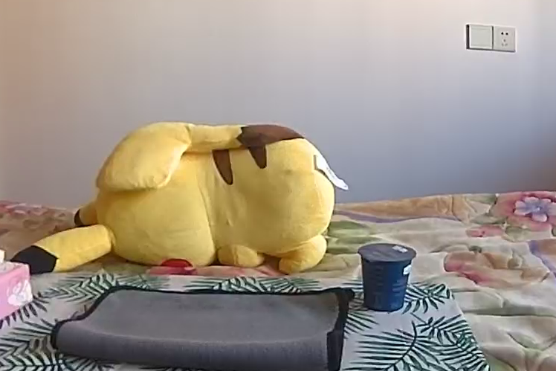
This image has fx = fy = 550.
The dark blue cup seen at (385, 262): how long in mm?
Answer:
Around 76 mm, longest side.
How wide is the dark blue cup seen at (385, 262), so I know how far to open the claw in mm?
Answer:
roughly 50 mm
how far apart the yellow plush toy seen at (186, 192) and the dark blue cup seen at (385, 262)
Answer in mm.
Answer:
Looks like 339 mm.
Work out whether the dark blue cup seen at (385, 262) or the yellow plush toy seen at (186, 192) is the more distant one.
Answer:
The yellow plush toy is more distant.
